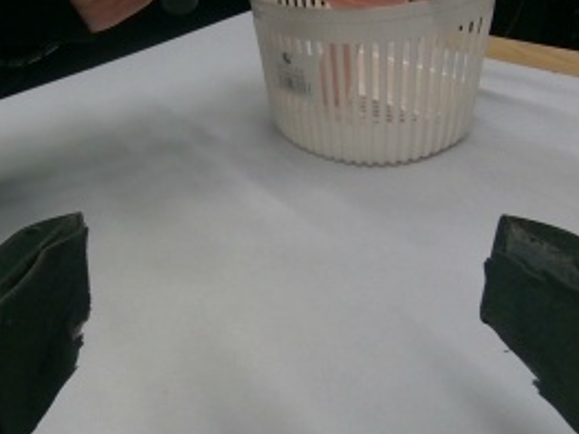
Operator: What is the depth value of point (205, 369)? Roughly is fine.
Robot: Approximately 206mm.
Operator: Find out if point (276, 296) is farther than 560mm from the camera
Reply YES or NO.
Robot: NO.
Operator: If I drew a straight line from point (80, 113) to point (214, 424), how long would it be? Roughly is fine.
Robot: Approximately 360mm.
